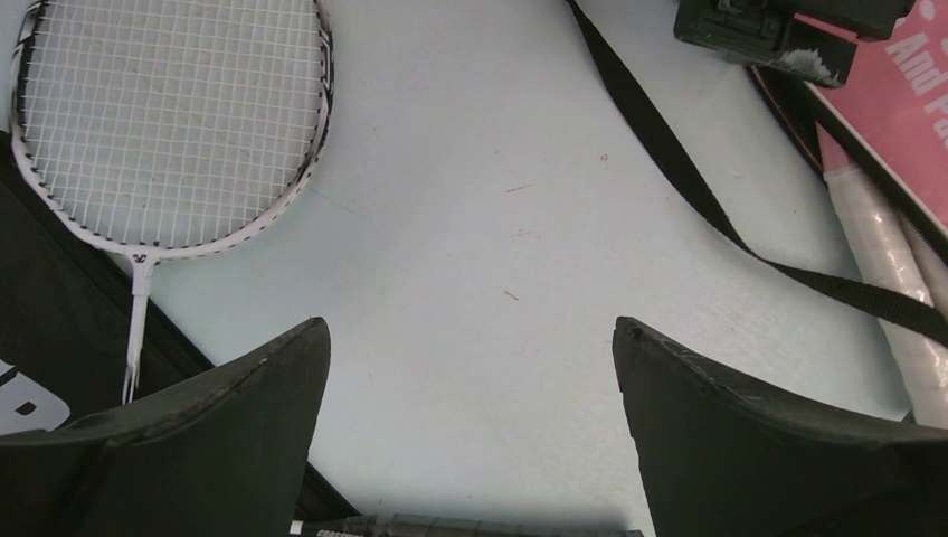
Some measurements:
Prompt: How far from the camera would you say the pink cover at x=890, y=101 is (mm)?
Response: 260

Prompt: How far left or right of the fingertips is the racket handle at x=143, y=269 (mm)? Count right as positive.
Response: -204

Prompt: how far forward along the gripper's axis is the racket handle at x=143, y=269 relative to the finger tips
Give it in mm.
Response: 107

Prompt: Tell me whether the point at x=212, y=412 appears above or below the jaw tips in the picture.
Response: below

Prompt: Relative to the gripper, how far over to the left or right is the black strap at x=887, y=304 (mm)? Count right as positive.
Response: 235

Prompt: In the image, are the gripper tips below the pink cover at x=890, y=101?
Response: yes

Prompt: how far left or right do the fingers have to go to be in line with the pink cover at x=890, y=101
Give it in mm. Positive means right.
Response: 228

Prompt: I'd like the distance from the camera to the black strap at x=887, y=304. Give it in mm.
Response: 271

